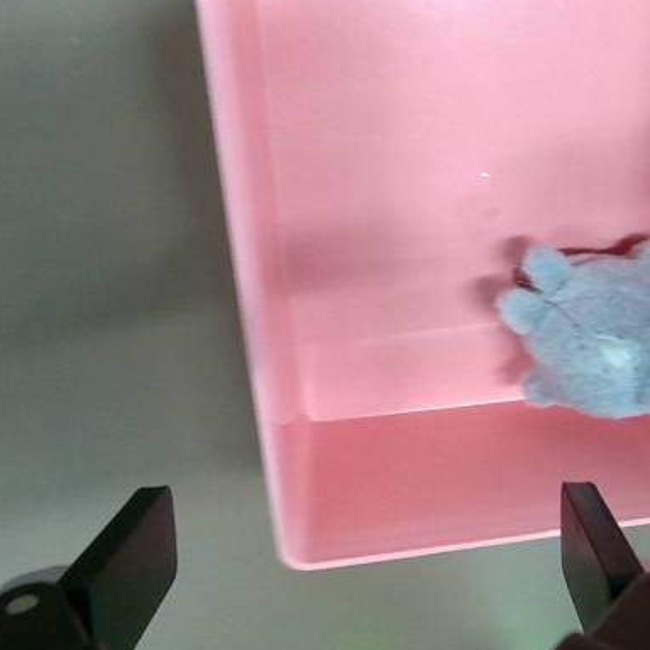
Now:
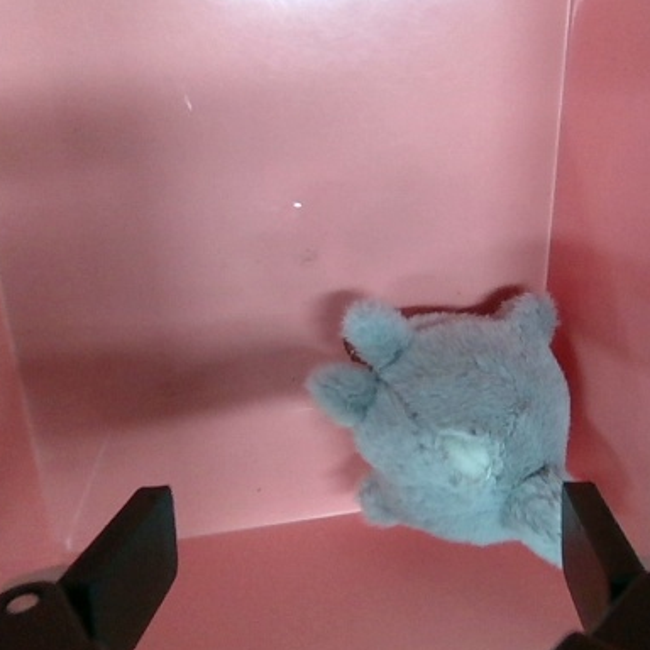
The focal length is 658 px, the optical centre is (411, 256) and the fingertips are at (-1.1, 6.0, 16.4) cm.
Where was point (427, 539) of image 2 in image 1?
[575, 415]
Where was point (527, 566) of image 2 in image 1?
out of view
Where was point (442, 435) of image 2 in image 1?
[597, 339]
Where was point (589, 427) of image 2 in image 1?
out of view
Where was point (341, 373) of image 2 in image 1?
[522, 296]
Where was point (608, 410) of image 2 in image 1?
out of view
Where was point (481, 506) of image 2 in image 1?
[623, 388]
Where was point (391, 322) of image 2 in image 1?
[558, 260]
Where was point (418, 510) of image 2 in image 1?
[576, 392]
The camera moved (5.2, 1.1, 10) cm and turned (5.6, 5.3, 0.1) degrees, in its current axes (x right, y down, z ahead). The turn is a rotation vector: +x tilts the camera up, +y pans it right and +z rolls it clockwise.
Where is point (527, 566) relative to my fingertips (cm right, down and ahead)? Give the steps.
In image 1: out of view, so can't triangulate
Depth by eye ≈ 28.7 cm
Right of the camera = (x - centre x) · depth / focal length = (527 - 411) · 28.7 / 658 = 5.1 cm
Down from the camera = (y - centre y) · depth / focal length = (566 - 256) · 28.7 / 658 = 13.5 cm
Offset = (right, down, depth) - fingertips = (5.1, 13.5, 28.7) - (-1.1, 6.0, 16.4) = (6.2, 7.5, 12.3) cm
If I closed now, would that point be between the fingertips? no
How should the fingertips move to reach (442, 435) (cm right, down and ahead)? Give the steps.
In image 1: (597, 339)
Lens distortion: small
Without the rotation = (597, 339) rotated by (-5.6, -5.3, -0.1) degrees = (536, 403)
Disparity in x = 536 - 442 = 94 px
Pixels from centre = 536 - 411 = 125 px
Depth = (focal length · move right - pixels from centre · move ahead) / disparity = (658 · 5.2 - 125 · 10) / 94 = (3421.6 - 1250) / 94 = 2171.6 / 94 = 23.1 cm
Right of the camera = (x - centre x) · depth / focal length = (442 - 411) · 23.1 / 658 = 1.1 cm
Down from the camera = (y - centre y) · depth / focal length = (435 - 256) · 23.1 / 658 = 6.3 cm
Offset = (right, down, depth) - fingertips = (1.1, 6.3, 23.1) - (-1.1, 6.0, 16.4) = (2.2, 0.3, 6.7) cm
If I closed now, would that point be between the fingertips? no
